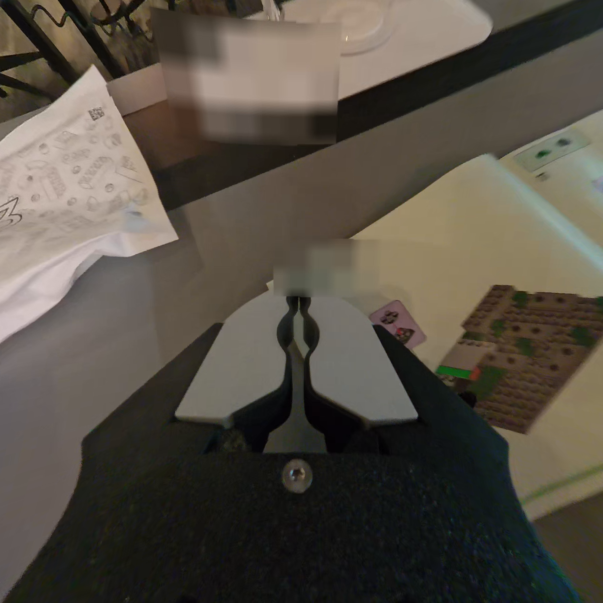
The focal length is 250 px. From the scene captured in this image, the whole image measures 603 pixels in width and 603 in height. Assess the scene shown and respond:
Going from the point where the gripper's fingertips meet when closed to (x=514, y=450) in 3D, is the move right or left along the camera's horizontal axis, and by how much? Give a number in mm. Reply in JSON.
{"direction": "right", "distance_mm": 113}

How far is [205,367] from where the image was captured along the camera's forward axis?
76 millimetres

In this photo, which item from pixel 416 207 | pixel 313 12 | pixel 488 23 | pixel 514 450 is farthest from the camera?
pixel 313 12

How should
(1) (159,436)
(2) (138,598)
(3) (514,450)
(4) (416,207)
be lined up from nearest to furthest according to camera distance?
1. (2) (138,598)
2. (1) (159,436)
3. (3) (514,450)
4. (4) (416,207)

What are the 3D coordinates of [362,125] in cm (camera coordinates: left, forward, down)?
(-5.2, 21.8, -15.2)

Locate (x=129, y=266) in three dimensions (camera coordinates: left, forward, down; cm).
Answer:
(13.5, 19.9, -2.7)

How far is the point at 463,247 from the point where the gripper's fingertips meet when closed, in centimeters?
10.5

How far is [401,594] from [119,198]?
0.24 m

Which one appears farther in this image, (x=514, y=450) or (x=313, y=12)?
(x=313, y=12)

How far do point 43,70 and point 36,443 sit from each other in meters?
2.46

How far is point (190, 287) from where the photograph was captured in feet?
0.61

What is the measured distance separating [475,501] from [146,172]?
248 millimetres

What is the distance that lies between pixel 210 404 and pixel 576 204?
0.822ft

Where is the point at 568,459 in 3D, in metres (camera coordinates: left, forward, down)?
(-0.132, 0.124, 0.078)

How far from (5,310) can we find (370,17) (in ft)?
1.29

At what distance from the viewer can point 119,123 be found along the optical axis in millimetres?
206

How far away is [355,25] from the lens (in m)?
0.25

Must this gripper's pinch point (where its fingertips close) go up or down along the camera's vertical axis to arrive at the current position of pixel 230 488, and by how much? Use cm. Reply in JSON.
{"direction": "down", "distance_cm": 4.4}

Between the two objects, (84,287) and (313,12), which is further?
(313,12)

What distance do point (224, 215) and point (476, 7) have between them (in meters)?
0.33

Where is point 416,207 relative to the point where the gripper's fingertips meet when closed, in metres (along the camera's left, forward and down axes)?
(-0.079, 0.026, -0.054)

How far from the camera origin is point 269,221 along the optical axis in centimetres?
19.8

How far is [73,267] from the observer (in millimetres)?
163

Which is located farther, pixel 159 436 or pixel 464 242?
pixel 464 242

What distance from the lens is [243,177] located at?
0.704 feet

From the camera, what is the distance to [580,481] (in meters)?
0.12

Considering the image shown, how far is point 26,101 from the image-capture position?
4.744ft
